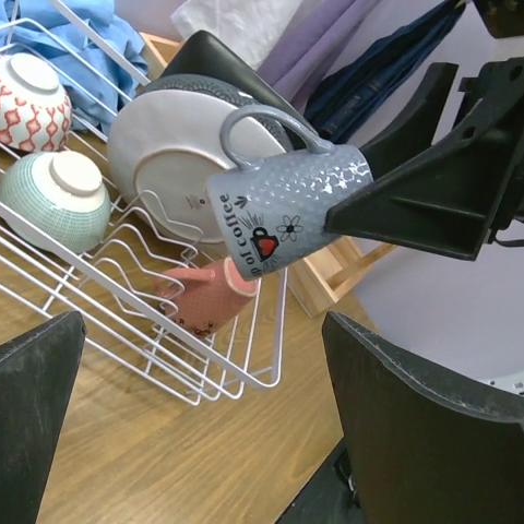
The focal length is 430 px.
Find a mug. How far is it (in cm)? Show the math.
Pixel: (288, 207)
Edges: (214, 211), (346, 145)
Size in pixels = √((346 - 214)² + (211 - 145)²) = 148 px
Physical size ≈ 8.6 cm
Distance from the camera = focal length × physical size / size in pixels = 430 × 8.6 / 148 = 25.0 cm
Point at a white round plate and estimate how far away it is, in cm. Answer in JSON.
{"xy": [163, 147], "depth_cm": 40.2}
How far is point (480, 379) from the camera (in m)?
0.79
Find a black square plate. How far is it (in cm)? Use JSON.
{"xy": [218, 60], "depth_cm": 44.5}
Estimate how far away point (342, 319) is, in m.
0.13
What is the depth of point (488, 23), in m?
0.25
